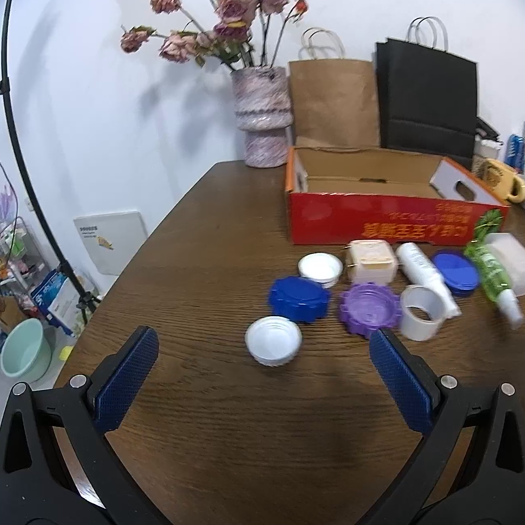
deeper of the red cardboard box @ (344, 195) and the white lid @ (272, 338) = The red cardboard box.
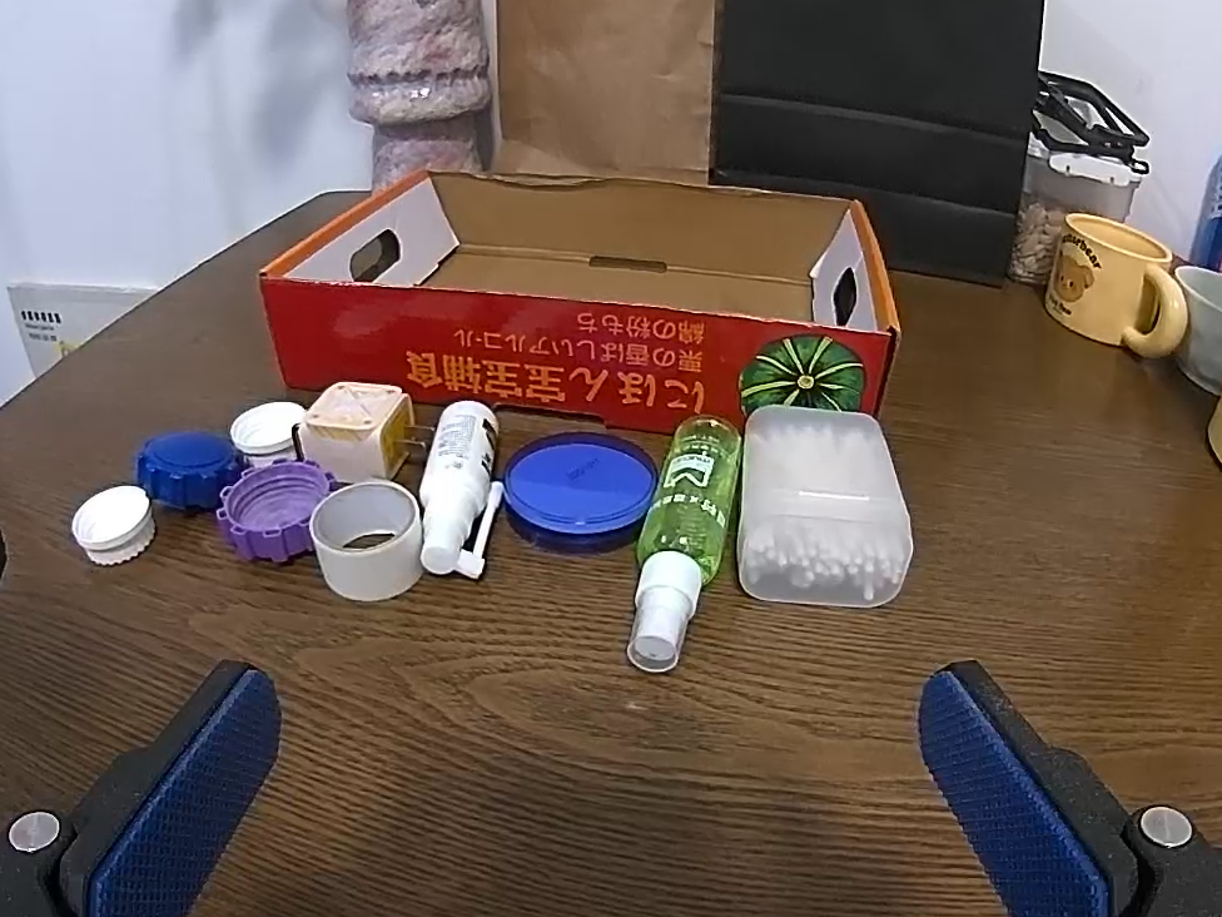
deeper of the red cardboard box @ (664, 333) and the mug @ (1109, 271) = The mug.
